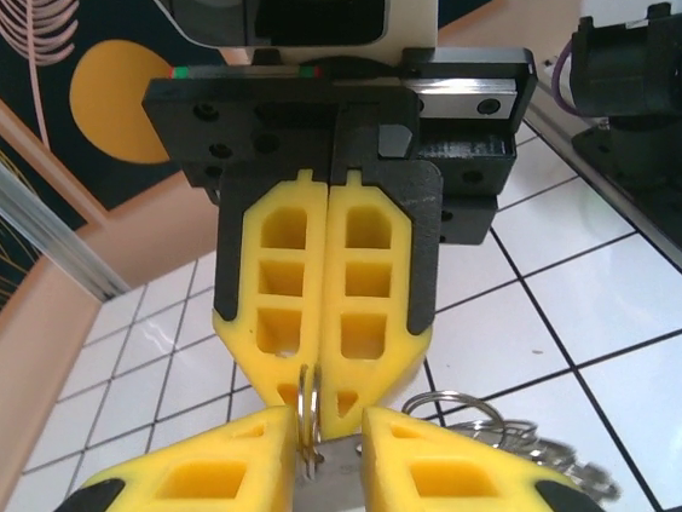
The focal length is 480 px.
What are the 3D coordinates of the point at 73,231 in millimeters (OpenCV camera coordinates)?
(-453, -41, 786)

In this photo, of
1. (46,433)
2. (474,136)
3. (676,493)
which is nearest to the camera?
(474,136)

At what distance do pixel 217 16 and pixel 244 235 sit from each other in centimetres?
4.8

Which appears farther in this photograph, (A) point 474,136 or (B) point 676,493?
(B) point 676,493

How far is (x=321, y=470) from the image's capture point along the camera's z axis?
102 mm

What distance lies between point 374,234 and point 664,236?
364 millimetres

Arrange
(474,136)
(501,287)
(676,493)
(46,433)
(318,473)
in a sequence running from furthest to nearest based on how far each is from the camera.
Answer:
(46,433) > (501,287) > (676,493) > (474,136) > (318,473)

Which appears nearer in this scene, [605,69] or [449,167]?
[449,167]

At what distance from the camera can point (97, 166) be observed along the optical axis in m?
0.73

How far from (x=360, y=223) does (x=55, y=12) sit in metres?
0.68

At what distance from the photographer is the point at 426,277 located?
4.25 inches

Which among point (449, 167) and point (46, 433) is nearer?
point (449, 167)

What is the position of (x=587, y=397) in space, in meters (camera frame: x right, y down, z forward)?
(0.163, 0.094, 0.322)

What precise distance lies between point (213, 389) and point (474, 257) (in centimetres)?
30.0

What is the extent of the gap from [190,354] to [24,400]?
0.28m

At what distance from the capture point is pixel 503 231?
472 mm

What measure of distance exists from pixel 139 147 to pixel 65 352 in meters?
0.34

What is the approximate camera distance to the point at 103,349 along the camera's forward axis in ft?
2.21

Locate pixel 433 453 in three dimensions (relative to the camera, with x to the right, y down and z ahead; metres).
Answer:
(0.014, 0.030, 0.073)

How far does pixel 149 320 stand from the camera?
2.196 ft

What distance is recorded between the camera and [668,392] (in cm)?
30.2

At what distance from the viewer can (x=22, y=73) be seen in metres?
0.64

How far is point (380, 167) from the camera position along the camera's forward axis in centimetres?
11.2
